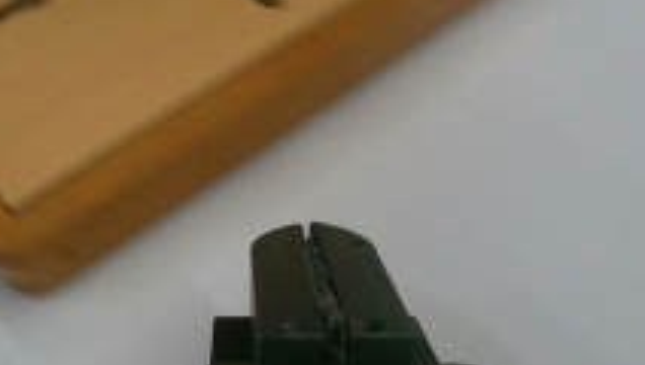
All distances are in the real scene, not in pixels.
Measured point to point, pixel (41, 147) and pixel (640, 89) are 149 mm apart.
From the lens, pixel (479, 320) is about 141 mm away.
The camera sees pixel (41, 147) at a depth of 133 mm.
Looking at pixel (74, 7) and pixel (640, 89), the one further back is pixel (640, 89).
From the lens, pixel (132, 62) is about 148 mm away.
